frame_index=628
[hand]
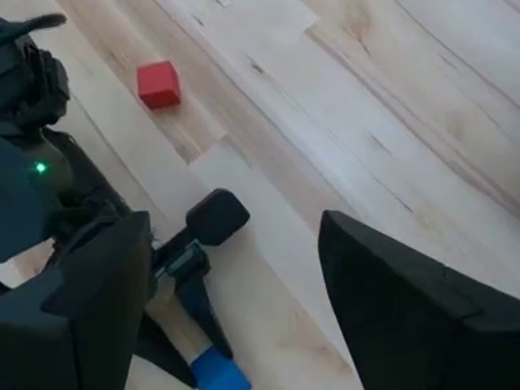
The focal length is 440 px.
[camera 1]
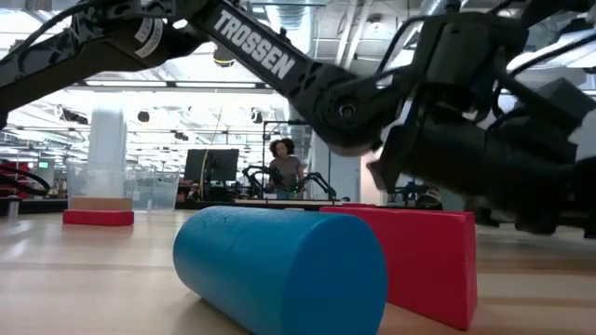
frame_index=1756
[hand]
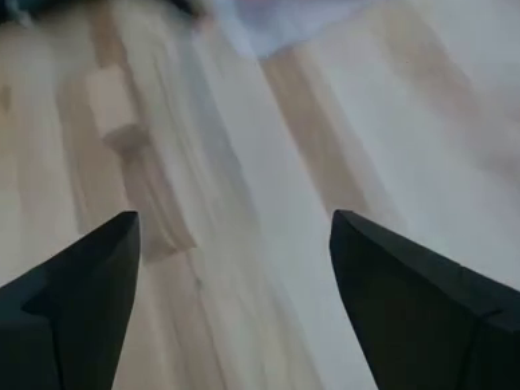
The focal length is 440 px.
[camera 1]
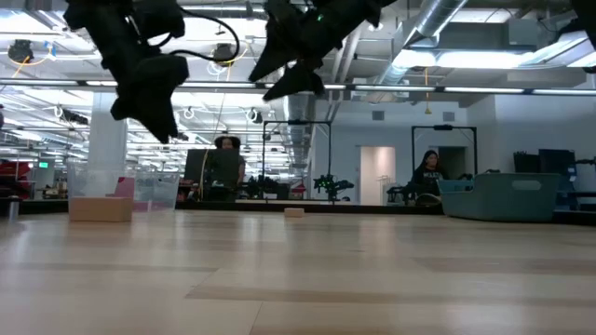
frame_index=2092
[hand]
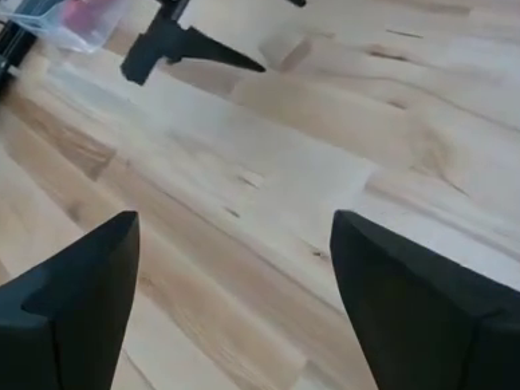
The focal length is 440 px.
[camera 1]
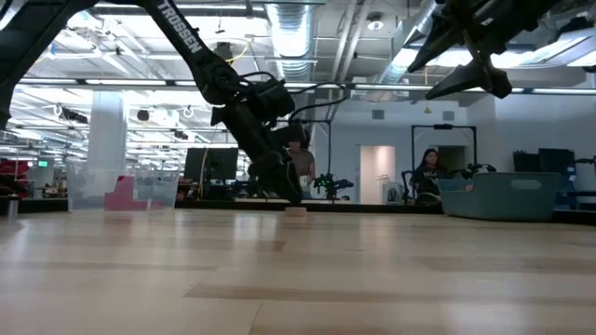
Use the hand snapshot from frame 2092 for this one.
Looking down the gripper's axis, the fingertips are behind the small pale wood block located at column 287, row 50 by 11.5 in.
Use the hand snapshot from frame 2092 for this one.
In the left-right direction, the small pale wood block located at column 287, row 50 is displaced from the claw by 2.7 in right.
